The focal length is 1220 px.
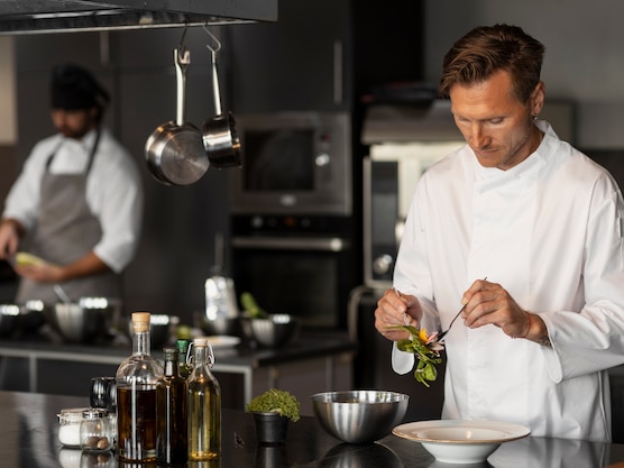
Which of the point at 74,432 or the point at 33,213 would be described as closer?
the point at 74,432

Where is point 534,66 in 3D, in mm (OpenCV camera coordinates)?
(509, -382, 2793)

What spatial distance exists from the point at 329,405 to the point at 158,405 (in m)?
0.35

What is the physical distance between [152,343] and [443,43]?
8.09 feet

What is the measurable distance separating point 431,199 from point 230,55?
3.15 metres

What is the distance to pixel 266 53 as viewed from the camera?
5979 mm

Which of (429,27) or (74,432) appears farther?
(429,27)

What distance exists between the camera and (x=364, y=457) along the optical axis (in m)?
2.47

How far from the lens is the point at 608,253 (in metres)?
2.81

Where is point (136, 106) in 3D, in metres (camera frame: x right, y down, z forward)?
(-0.90, -0.66, 6.30)

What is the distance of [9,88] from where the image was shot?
7536 millimetres

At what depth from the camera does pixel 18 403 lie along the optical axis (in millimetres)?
3278

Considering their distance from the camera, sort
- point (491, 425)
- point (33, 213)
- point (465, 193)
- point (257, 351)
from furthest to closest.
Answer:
point (33, 213) > point (257, 351) > point (465, 193) > point (491, 425)

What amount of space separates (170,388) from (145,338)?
11 cm

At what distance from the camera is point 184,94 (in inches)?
128

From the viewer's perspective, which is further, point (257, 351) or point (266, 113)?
point (266, 113)

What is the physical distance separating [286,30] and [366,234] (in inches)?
41.6

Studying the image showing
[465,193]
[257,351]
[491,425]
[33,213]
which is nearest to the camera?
[491,425]

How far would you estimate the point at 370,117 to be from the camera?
574 centimetres

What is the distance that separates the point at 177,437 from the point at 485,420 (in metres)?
0.69

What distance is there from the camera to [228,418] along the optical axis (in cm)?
297

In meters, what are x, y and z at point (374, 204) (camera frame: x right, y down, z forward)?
(0.30, -0.14, 5.80)

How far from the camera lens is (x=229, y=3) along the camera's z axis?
2703 mm
